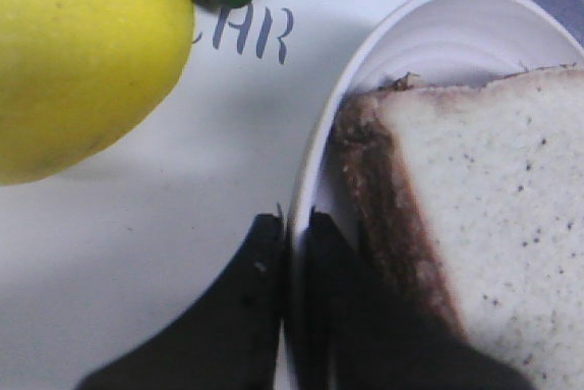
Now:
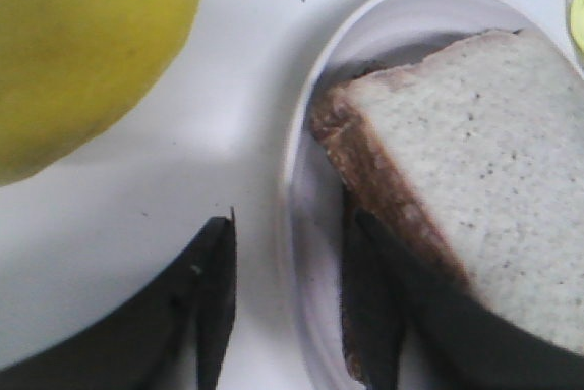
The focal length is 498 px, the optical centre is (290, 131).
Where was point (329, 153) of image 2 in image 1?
moved
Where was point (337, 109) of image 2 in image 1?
moved
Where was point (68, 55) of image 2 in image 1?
[84, 81]
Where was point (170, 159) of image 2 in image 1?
[155, 186]
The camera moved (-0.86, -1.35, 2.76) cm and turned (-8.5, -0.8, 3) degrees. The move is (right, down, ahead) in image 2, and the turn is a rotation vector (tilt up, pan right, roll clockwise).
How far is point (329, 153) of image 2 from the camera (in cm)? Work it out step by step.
Match in image 1: it moved, so can't triangulate
Depth ≈ 16.0 cm
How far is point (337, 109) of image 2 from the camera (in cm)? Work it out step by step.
Match in image 1: it moved, so can't triangulate
Depth ≈ 15.4 cm
